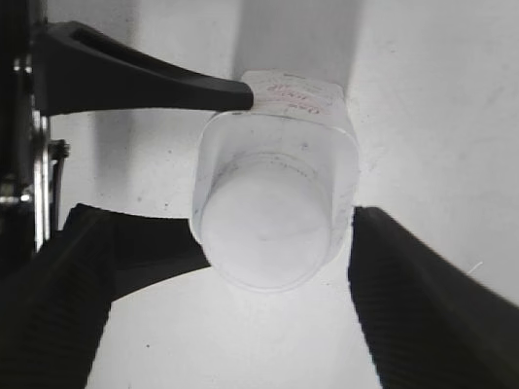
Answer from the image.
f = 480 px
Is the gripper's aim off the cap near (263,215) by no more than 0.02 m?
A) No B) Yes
B)
